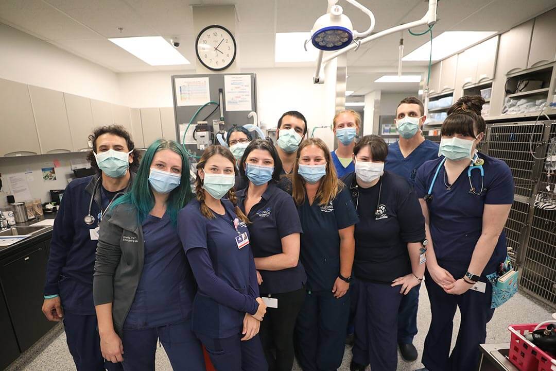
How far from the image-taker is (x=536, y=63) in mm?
3119

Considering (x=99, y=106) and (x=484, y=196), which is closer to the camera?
(x=484, y=196)

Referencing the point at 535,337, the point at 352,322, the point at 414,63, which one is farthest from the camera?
the point at 414,63

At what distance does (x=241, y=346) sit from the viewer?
1.27 m

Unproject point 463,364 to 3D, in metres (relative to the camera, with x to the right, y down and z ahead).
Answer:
(1.11, 1.07, 1.51)

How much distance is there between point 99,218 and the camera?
50.3 inches

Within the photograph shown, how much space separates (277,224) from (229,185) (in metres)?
0.33

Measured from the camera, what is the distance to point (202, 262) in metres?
1.09

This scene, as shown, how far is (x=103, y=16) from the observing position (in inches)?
107

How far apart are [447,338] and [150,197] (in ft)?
6.45

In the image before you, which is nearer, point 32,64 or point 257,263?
point 257,263

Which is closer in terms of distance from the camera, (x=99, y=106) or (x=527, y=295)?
(x=527, y=295)

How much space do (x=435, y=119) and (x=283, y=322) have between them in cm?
495

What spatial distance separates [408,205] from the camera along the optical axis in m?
1.41

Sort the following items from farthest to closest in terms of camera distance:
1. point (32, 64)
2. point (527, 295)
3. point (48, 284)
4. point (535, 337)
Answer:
point (32, 64) > point (527, 295) > point (48, 284) > point (535, 337)

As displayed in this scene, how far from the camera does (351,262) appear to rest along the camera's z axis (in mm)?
1493

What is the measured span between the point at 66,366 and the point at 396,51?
5.60 meters

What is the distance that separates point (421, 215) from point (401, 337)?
1.17 m

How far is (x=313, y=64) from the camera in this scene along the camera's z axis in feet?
15.9

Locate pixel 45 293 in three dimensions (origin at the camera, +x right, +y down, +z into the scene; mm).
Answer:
(-1242, 576, 1338)

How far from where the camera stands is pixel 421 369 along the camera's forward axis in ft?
5.82

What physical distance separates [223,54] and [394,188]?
240 centimetres

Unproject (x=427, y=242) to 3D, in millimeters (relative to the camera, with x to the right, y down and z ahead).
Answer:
(900, 346, 1507)
